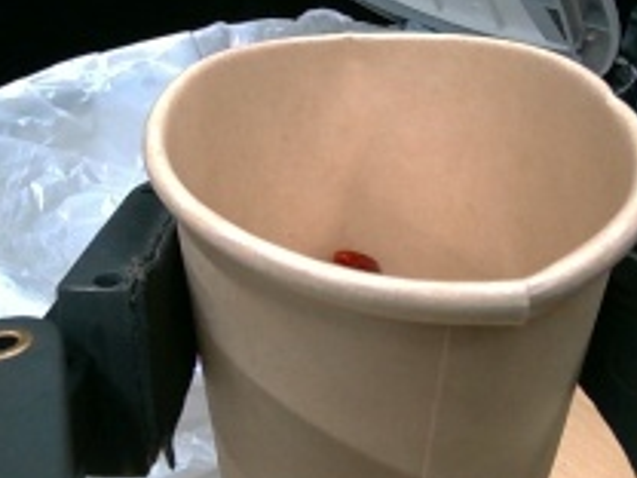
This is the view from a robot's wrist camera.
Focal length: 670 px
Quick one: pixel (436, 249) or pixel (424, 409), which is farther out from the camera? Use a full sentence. Comparing pixel (424, 409) with pixel (436, 249), the object at greater depth is pixel (436, 249).
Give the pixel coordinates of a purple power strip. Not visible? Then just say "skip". skip
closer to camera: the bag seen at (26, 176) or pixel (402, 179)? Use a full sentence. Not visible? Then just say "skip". In the comparison between the bag seen at (26, 176) and pixel (402, 179), the closer to the camera is pixel (402, 179).
